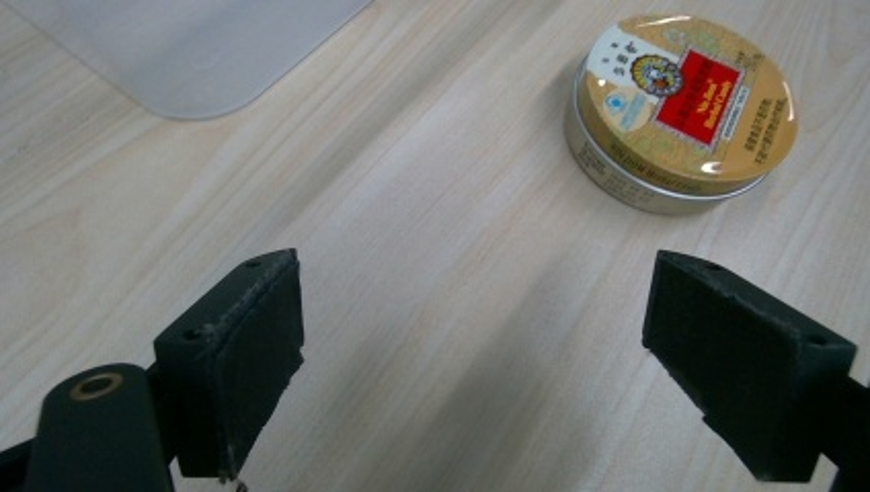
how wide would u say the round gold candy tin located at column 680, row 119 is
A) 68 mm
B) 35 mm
A
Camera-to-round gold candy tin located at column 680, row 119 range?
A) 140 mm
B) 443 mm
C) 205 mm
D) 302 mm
A
